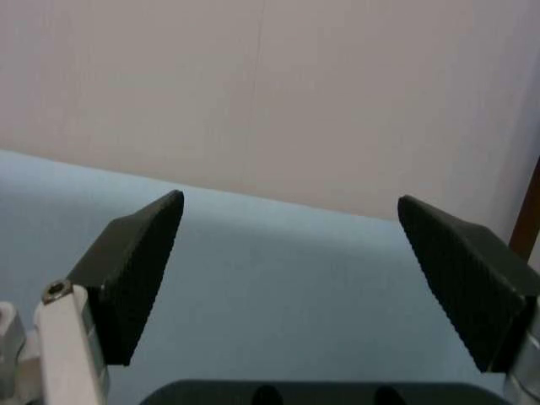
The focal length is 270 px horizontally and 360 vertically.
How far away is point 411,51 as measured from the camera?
631 mm

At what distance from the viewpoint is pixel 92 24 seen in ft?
1.713

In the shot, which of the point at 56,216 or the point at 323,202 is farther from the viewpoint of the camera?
the point at 323,202

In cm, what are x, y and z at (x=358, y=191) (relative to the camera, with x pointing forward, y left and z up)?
(70.2, -23.3, 2.3)

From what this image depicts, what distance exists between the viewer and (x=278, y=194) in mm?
681

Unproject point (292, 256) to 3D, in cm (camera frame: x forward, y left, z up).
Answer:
(58.5, -5.3, -8.4)

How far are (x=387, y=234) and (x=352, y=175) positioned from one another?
138mm

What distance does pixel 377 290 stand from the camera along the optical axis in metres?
0.620

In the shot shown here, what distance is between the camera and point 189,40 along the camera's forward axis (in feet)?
1.840

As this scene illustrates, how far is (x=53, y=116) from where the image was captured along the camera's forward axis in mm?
552

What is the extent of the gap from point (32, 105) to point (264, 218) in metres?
0.492

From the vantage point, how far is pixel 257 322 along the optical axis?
1.956 feet

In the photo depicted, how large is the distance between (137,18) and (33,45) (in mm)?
200

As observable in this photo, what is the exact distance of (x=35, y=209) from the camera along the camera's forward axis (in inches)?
19.57

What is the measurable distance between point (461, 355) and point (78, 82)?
3.187 ft

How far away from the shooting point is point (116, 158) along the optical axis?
596 millimetres

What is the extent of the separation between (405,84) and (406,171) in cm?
16.3

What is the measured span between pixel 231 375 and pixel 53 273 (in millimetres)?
392

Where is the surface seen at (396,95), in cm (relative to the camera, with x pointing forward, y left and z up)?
(64.8, -30.9, 19.3)
